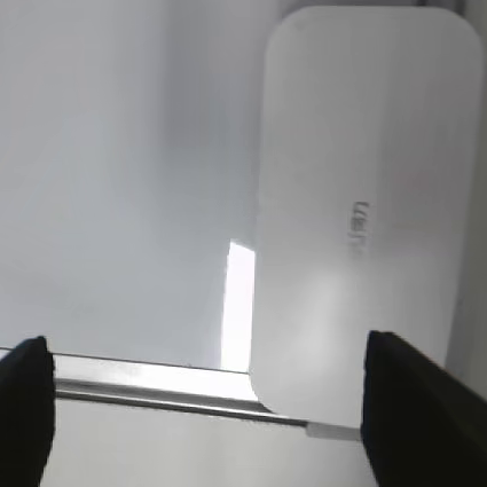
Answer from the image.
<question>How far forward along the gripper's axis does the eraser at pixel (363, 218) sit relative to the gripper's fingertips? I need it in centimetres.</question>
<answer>6.4cm</answer>
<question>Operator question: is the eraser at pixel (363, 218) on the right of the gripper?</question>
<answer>Yes</answer>
